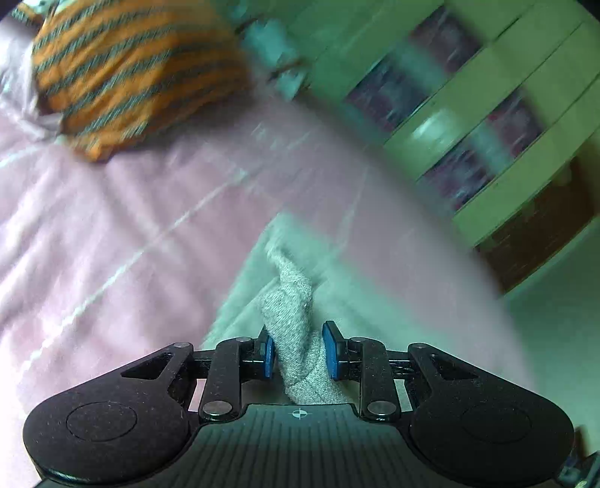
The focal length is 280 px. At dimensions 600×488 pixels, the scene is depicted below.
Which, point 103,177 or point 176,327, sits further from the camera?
point 103,177

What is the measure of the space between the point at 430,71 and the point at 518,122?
74.3 centimetres

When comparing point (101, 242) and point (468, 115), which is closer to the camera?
point (101, 242)

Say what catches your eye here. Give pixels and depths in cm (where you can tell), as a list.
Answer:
- bed (112, 232): 14.1 cm
- orange striped pillow (127, 71)
- pants (294, 319): 13.7 cm

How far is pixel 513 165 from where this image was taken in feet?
5.018

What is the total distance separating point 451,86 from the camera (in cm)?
137.9

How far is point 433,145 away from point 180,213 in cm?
191.2

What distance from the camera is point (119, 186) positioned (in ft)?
0.548

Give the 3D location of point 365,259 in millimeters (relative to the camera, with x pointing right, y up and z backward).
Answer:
(86, 2, -354)

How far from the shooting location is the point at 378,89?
60.02 inches

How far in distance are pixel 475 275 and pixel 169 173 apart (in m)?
1.044

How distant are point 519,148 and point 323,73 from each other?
4.908ft

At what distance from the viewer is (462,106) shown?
1431mm

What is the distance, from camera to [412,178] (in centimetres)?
180.7

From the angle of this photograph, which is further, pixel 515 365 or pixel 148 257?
pixel 515 365

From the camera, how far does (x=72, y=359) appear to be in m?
0.087

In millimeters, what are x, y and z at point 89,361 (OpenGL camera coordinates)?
(-91, -44, -92)

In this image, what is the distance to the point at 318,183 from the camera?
407mm
